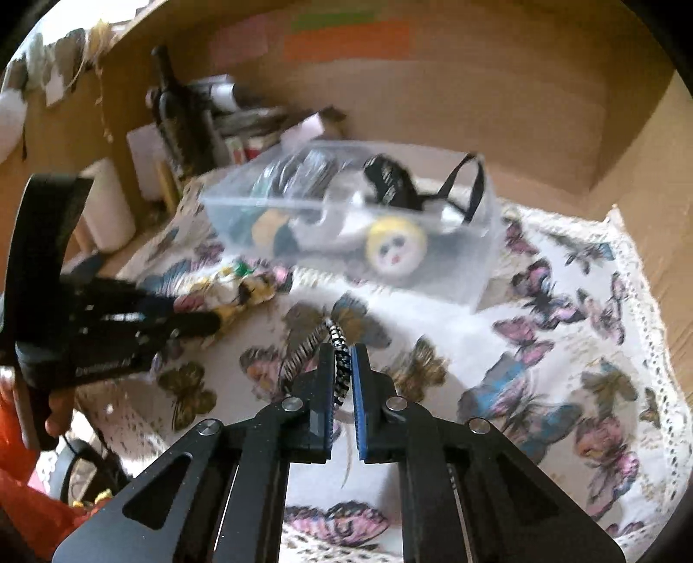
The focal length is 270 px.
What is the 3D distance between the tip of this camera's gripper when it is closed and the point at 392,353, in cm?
5.5

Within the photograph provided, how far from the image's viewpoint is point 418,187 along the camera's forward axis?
1.122 feet

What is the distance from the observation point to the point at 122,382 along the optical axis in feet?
0.496

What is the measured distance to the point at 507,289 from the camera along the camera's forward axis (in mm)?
201

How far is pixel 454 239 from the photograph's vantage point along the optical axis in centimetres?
15.9

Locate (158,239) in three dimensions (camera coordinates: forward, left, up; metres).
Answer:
(0.302, 0.249, 0.065)

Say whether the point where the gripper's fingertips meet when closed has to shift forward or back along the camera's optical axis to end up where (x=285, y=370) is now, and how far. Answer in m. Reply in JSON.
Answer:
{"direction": "forward", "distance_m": 0.038}

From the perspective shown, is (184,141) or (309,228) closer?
(309,228)

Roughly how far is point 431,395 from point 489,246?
10.0cm

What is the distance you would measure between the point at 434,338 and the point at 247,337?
0.444 ft

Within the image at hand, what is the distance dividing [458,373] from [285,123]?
0.379 metres

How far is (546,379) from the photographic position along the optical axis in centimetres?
13.1

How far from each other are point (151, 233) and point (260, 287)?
0.307 meters

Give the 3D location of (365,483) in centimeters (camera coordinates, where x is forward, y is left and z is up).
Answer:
(10.9, -1.3, -10.0)

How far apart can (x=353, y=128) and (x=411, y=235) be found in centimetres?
30.6

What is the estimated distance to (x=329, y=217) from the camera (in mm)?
185

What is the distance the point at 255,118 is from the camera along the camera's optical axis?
311 millimetres

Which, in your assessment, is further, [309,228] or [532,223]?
[532,223]

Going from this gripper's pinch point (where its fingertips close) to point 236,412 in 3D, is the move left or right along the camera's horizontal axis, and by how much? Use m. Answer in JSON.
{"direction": "left", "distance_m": 0.065}

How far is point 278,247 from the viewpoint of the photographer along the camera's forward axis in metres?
0.230

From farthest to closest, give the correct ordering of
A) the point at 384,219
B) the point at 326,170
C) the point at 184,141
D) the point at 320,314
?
the point at 184,141
the point at 326,170
the point at 320,314
the point at 384,219

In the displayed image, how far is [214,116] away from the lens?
1.021 feet

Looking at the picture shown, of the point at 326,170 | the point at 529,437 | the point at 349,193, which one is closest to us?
the point at 529,437

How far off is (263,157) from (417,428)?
12.66 inches

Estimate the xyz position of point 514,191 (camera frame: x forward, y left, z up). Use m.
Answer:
(0.339, -0.278, 0.152)

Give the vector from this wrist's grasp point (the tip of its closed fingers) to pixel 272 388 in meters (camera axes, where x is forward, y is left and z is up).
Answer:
(0.029, 0.044, -0.028)

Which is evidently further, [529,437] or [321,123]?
[321,123]
